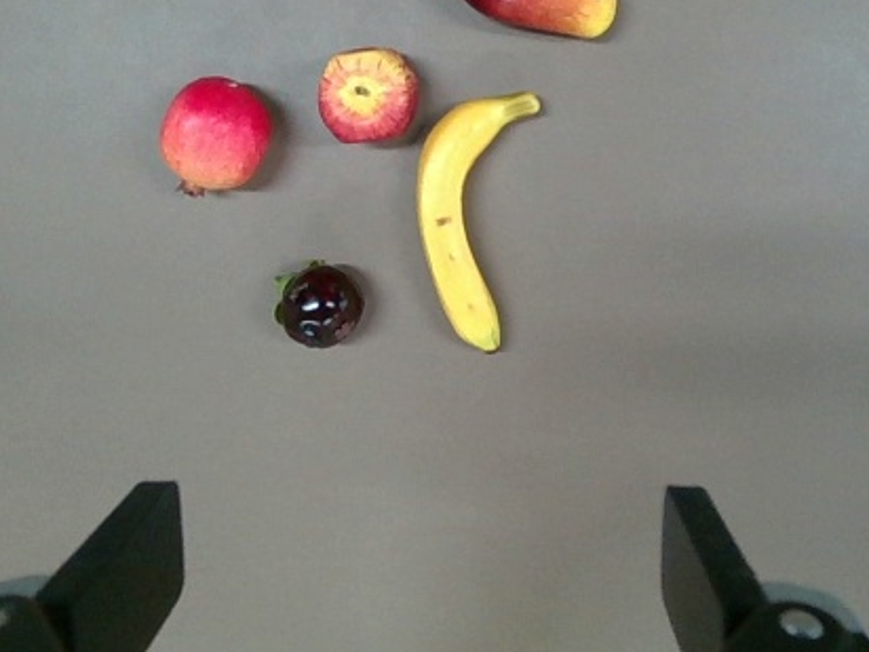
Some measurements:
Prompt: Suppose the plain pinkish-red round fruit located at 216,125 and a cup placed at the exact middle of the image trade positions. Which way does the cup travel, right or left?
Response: left

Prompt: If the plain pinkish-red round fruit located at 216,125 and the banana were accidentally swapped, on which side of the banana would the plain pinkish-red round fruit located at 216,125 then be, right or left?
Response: right

